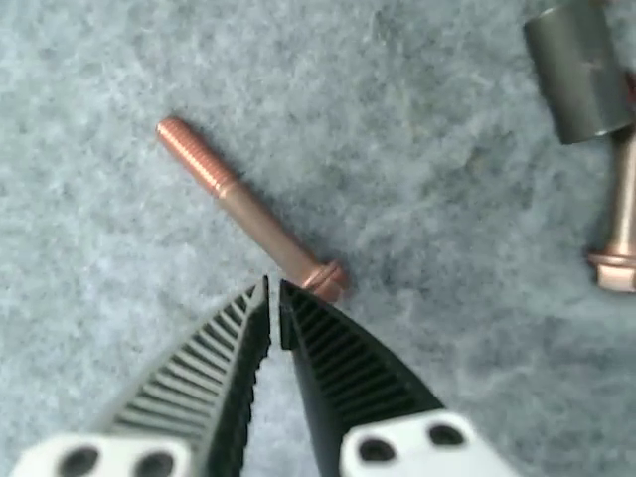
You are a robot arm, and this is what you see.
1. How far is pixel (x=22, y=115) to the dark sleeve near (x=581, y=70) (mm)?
198 mm
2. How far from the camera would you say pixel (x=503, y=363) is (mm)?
146 mm
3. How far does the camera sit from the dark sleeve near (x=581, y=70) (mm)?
124 mm
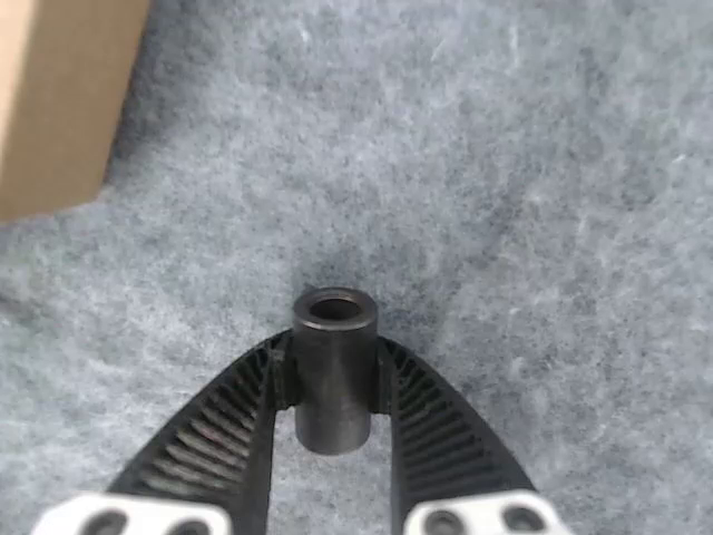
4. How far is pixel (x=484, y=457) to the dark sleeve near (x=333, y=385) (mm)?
35 mm
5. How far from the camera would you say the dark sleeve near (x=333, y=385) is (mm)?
108 mm
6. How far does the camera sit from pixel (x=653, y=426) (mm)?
132 mm
